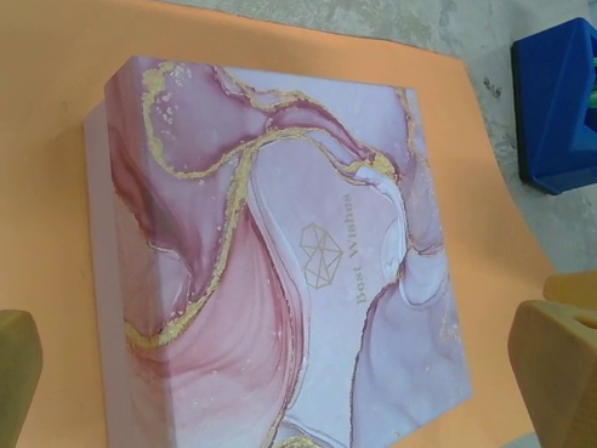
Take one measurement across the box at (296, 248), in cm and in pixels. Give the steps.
True size: about 16.0 cm
Opposite edges: (94, 263), (442, 238)
Size in pixels = sqrt((442 - 94)^2 + (263 - 238)^2) = 349 px
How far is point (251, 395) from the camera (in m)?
0.154
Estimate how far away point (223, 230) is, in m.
0.160
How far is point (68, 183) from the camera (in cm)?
20.0
